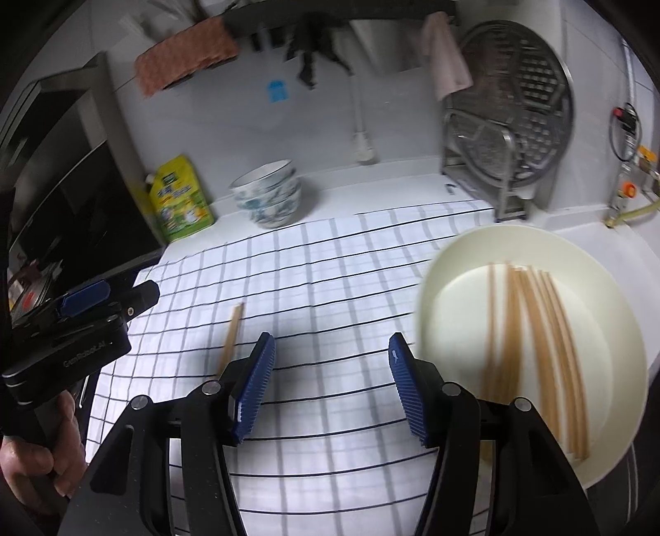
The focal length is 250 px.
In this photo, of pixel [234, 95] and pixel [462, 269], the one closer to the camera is pixel [462, 269].
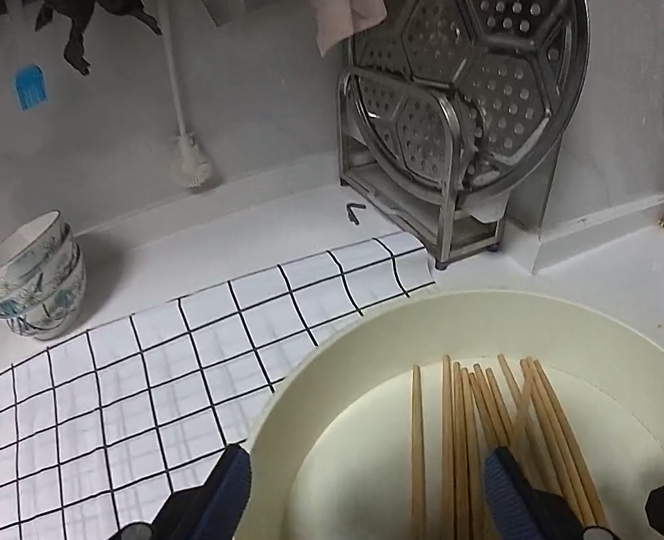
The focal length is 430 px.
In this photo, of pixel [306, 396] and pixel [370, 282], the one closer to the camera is pixel [306, 396].
